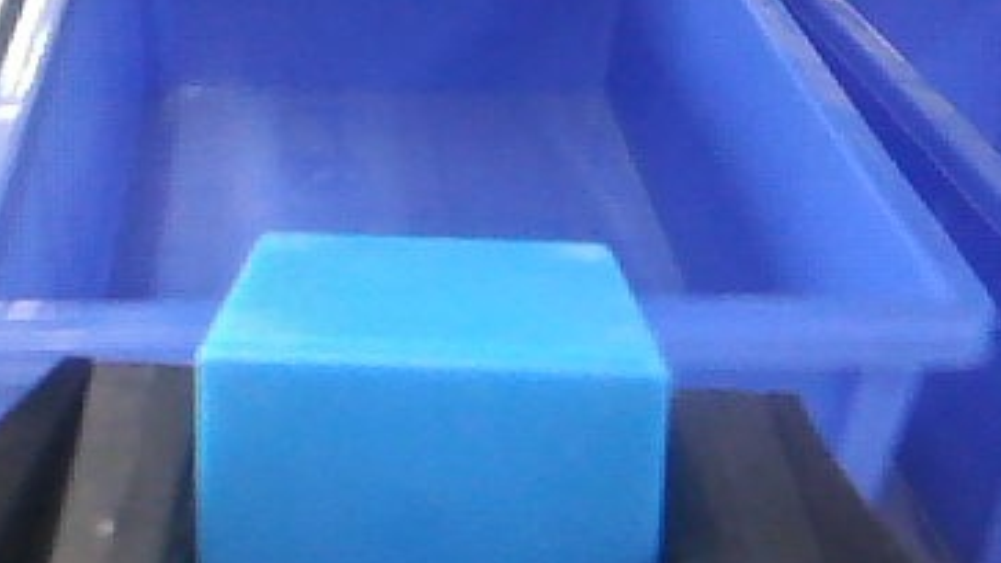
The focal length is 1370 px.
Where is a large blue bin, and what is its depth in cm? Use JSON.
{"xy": [486, 42], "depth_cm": 88.1}
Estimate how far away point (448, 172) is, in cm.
80.1
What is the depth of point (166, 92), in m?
0.867
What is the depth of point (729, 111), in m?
0.622
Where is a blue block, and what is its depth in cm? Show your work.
Location: (437, 412)
Edges: (200, 504), (660, 520)
Apparent span = sqrt((660 - 200)**2 + (520 - 504)**2) = 460 px
True span ~ 3.4 cm
Distance from the camera = focal length * true span / apparent span = 1370 * 3.4 / 460 = 10.1 cm
